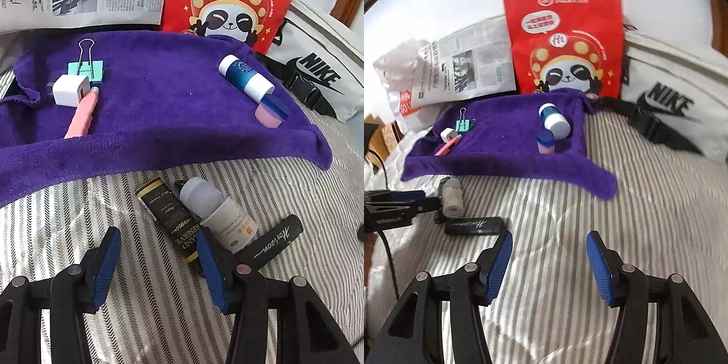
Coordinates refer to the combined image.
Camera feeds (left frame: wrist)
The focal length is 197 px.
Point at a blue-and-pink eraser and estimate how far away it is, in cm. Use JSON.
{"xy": [271, 112], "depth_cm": 18.1}
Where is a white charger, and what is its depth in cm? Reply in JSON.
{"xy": [71, 91], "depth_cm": 15.1}
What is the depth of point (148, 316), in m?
0.105
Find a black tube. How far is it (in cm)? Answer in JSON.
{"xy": [171, 218], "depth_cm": 12.8}
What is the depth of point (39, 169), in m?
0.120
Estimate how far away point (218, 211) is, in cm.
11.9
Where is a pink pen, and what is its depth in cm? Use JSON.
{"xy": [83, 116], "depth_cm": 15.2}
